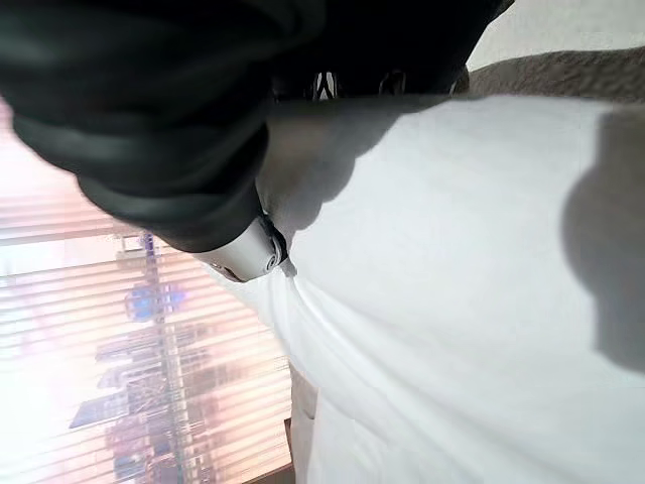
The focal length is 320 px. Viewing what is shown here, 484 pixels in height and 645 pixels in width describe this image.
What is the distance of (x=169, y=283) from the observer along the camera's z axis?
98.5 centimetres

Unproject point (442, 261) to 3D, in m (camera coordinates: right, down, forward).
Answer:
(0.031, 0.001, 0.073)

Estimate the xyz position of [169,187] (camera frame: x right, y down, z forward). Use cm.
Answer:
(-2.8, -1.4, 6.5)

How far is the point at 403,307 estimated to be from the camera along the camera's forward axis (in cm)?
8.0

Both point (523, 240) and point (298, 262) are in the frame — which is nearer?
point (523, 240)

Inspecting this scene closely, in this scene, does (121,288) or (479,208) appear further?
(121,288)

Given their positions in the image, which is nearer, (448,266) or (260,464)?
(448,266)

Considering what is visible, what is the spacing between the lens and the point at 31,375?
2.765ft

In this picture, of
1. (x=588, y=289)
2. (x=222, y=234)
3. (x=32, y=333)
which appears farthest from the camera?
(x=32, y=333)

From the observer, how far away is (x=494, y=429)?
0.07m

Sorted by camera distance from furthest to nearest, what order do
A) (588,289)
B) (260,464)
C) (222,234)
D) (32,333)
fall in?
1. (260,464)
2. (32,333)
3. (222,234)
4. (588,289)

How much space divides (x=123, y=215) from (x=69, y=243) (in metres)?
1.04

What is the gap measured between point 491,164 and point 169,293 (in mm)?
1032

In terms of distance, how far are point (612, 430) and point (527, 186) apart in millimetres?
51

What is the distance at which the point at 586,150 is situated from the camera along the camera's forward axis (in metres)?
0.06

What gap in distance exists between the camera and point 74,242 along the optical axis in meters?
0.91

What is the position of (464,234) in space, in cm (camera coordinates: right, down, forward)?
(3.5, -0.5, 7.1)

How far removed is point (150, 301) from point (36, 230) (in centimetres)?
35.2

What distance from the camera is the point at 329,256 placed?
0.285ft

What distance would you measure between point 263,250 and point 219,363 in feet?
3.33

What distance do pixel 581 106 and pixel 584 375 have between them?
0.05 meters

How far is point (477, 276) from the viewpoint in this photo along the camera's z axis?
0.07 m

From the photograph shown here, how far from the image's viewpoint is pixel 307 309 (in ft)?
0.34
